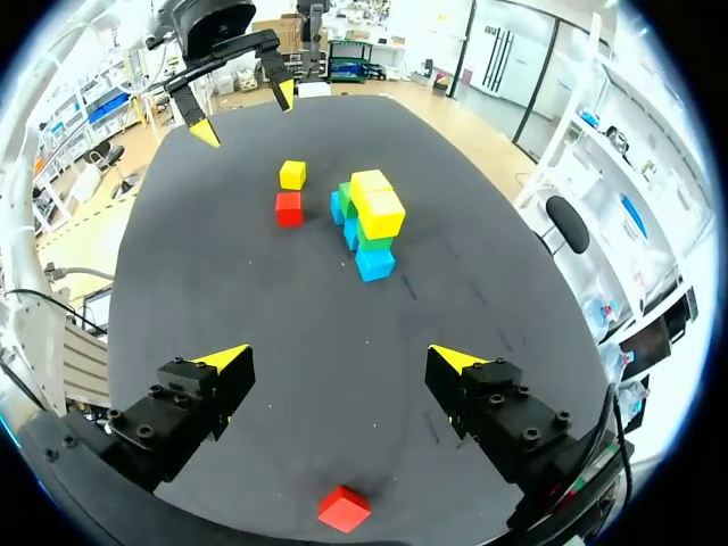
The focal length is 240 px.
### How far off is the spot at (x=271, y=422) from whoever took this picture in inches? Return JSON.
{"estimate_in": 7}

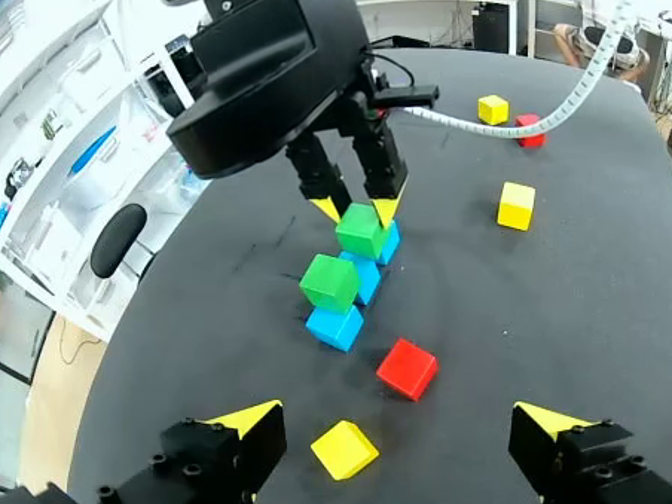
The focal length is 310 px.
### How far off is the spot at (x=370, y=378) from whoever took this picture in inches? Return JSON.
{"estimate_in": 9}

